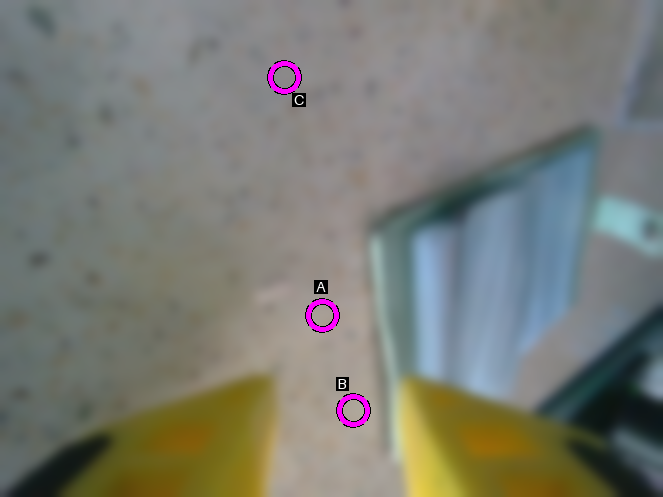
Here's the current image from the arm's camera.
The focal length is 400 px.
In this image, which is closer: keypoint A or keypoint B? keypoint A
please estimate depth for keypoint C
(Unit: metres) 0.093
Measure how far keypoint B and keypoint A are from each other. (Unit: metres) 0.045
